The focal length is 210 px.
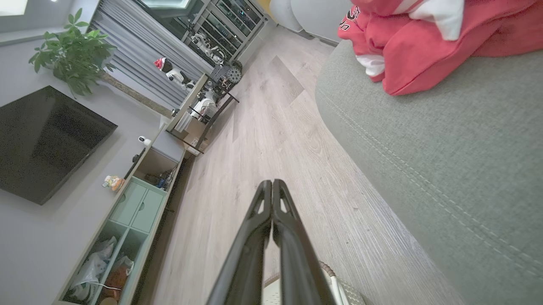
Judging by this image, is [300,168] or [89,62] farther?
[89,62]

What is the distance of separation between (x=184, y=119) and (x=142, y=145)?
1.989 feet

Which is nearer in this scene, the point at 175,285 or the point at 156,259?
the point at 175,285

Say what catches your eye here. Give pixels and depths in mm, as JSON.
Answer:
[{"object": "low cabinet", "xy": [127, 224], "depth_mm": 1479}, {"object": "dark screen", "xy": [46, 143], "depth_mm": 1673}, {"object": "plant", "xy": [74, 57], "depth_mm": 2287}]

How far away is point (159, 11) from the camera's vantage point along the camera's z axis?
125.37 inches

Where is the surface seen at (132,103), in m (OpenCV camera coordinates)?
(-1.838, -0.646, 2.796)

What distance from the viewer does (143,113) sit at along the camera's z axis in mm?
2813

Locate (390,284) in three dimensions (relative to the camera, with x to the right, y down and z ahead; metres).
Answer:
(0.258, 0.289, 0.454)

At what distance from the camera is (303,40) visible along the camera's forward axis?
179.8cm

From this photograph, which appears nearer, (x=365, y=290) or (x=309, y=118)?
(x=365, y=290)

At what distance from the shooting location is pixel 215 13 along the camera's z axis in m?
3.253

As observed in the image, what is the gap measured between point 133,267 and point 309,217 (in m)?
1.409

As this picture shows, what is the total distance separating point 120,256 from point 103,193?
62.0 cm

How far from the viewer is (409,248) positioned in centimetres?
46.3

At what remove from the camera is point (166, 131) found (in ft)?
7.734

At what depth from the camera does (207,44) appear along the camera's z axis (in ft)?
9.706

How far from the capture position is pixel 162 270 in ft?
4.894

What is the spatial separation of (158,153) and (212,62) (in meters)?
1.997
